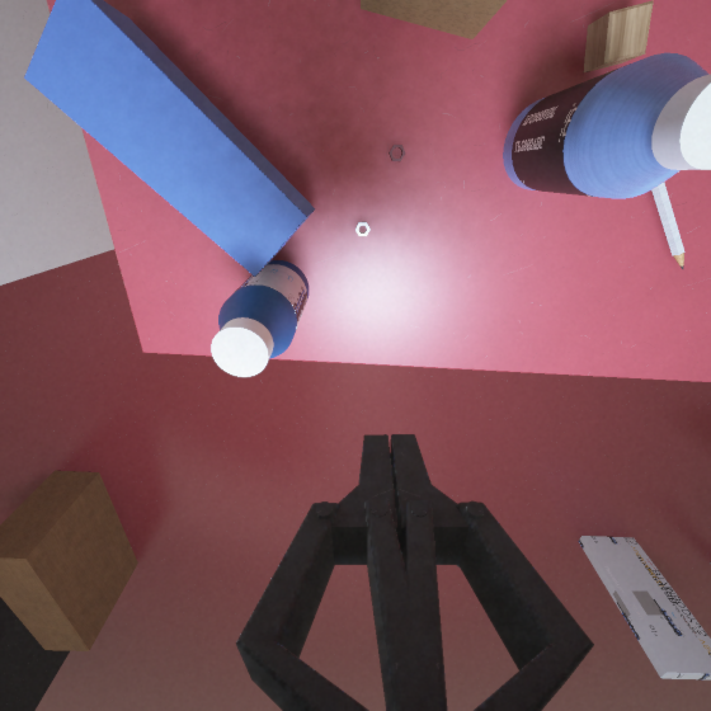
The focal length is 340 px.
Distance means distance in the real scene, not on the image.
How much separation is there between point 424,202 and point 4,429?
1.79 m

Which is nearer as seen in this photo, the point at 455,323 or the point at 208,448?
the point at 455,323

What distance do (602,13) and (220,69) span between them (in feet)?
0.76

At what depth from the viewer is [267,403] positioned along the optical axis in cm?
123.1

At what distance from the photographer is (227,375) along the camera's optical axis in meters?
1.17

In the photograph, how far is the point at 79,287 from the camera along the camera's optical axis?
1022 mm

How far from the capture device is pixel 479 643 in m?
2.13

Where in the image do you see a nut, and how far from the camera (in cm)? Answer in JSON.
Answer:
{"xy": [403, 152], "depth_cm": 22.7}

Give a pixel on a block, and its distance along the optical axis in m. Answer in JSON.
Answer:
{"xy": [165, 130], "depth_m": 0.184}

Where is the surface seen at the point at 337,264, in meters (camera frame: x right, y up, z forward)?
(-0.015, 0.073, 0.268)

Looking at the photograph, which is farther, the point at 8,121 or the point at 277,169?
the point at 8,121

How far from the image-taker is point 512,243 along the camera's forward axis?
0.855 ft

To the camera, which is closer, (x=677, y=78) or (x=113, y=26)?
(x=677, y=78)

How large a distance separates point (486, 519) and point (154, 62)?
0.25m

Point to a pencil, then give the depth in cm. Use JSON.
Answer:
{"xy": [669, 224], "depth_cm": 24.7}

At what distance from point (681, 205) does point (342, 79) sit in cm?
25.9

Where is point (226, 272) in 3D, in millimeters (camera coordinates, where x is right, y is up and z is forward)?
(-104, 67, 271)

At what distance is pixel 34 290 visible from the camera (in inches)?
40.40

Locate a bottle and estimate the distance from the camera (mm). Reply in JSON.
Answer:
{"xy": [260, 319], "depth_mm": 188}

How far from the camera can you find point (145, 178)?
0.639ft

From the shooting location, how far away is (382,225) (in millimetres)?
254
